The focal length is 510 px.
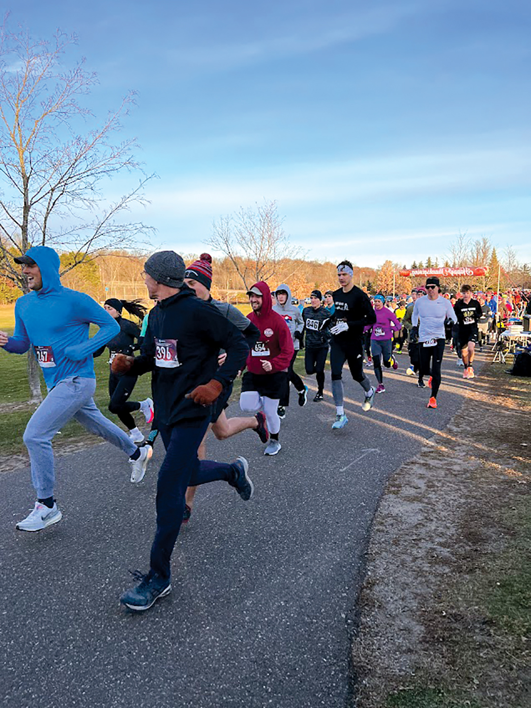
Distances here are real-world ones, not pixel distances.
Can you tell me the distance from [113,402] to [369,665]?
4.10 metres

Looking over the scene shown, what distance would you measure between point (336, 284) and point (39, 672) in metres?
73.0

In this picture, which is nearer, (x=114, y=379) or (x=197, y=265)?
(x=197, y=265)

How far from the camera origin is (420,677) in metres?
2.29

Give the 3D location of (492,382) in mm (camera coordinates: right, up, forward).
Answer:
(5046, -622, 11391)

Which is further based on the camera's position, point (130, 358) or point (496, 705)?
point (130, 358)

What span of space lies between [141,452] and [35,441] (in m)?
1.23

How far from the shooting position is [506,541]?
357 cm

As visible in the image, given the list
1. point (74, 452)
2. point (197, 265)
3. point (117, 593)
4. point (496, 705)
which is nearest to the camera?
point (496, 705)

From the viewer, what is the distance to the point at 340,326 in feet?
22.7

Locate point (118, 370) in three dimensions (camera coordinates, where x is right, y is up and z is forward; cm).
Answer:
(-91, -10, 319)

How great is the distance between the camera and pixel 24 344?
162 inches

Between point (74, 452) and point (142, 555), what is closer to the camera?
point (142, 555)

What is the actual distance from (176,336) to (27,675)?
180 centimetres

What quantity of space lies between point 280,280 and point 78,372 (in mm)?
27174

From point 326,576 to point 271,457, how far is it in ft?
8.47

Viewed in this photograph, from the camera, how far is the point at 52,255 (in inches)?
157

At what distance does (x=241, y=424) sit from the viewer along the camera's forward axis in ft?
16.8

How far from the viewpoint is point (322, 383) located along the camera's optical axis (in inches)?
378

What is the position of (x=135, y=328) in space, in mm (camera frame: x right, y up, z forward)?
(-1607, 311, 6367)

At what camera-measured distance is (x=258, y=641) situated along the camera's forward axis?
2.54 metres

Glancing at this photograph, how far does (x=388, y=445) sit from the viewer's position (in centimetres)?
612

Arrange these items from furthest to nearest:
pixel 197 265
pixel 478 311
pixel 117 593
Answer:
1. pixel 478 311
2. pixel 197 265
3. pixel 117 593
